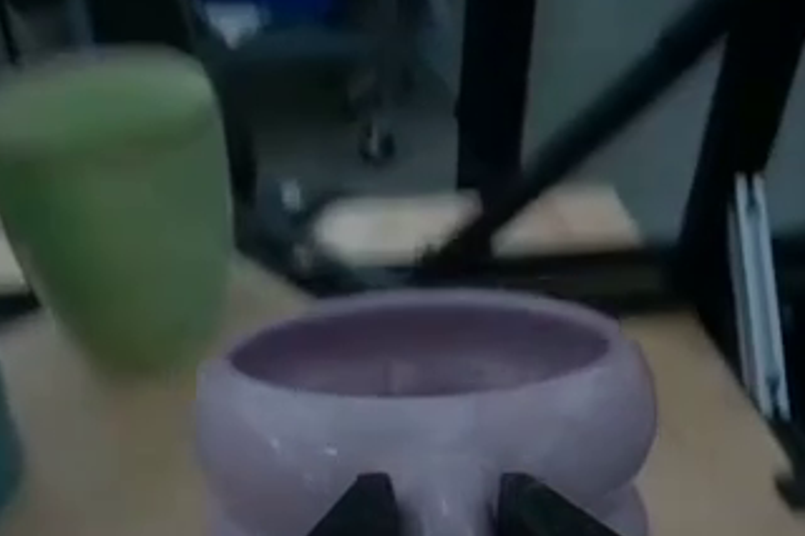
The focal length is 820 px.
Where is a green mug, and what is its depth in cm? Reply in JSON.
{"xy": [94, 127], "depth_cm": 27.2}
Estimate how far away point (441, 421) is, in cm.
11.6
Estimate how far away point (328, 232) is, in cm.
68.4
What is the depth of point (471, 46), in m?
1.590
